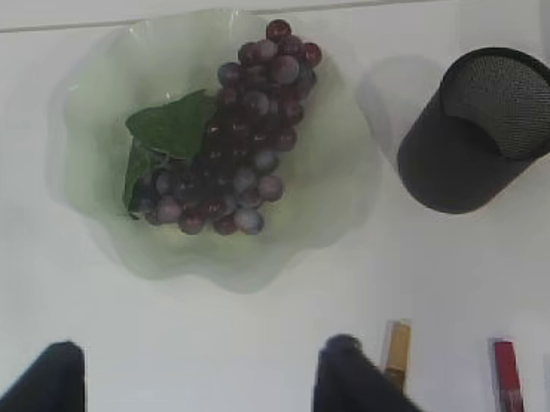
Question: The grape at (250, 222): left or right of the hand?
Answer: Right

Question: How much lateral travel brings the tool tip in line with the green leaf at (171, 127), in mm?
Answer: 16 millimetres left

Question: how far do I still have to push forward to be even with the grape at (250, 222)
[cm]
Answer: Approximately 37.7 centimetres

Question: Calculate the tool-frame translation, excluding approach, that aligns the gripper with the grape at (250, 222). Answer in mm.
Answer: 40 millimetres right / 129 millimetres down

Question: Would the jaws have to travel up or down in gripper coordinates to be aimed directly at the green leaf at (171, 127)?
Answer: Down

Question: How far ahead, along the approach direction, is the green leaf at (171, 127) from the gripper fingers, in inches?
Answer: Approximately 15.7 inches

